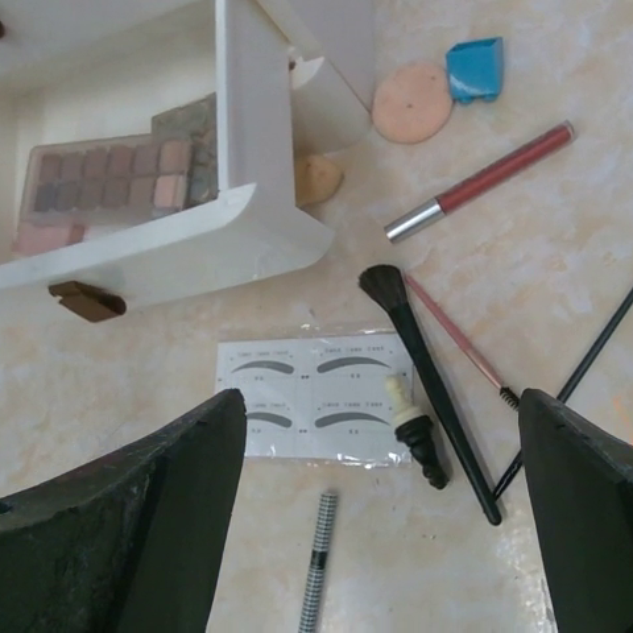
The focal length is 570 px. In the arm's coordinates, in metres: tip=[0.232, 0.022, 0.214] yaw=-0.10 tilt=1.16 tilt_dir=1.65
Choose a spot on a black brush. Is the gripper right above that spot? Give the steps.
Black brush: pixel (379, 282)
Where the gripper would land: (520, 438)
Gap right in the picture ≈ -0.082 m
Gap up in the picture ≈ 0.099 m
Picture right, in the arm's axes = (cos(yaw), sin(yaw)) = (cos(-0.10), sin(-0.10)) = (0.995, -0.100)
Picture up, in the arm's axes = (-sin(yaw), cos(yaw)) = (0.100, 0.995)
Move = gap right × picture right + gap up × picture up = -0.082 × (0.995, -0.100) + 0.099 × (0.100, 0.995) = (-0.072, 0.107) m
Target = tip + move = (0.232, 0.022) + (-0.072, 0.107) = (0.160, 0.129) m
Distance to move = √((-0.072)² + 0.107²) = 0.129 m
Lined up (within 0.02 m)? 0.129 ≥ 0.02, so no
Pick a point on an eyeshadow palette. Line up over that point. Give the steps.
Eyeshadow palette: pixel (111, 181)
Where the gripper would land: (520, 438)
Gap right in the picture ≈ -0.221 m
Gap up in the picture ≈ 0.154 m
Picture right, in the arm's axes = (cos(yaw), sin(yaw)) = (cos(-0.10), sin(-0.10)) = (0.995, -0.100)
Picture up, in the arm's axes = (-sin(yaw), cos(yaw)) = (0.100, 0.995)
Move = gap right × picture right + gap up × picture up = -0.221 × (0.995, -0.100) + 0.154 × (0.100, 0.995) = (-0.204, 0.175) m
Target = tip + move = (0.232, 0.022) + (-0.204, 0.175) = (0.028, 0.197) m
Distance to move = √((-0.204)² + 0.175²) = 0.269 m
Already lined up (within 0.02 m)? 0.269 ≥ 0.02, so no
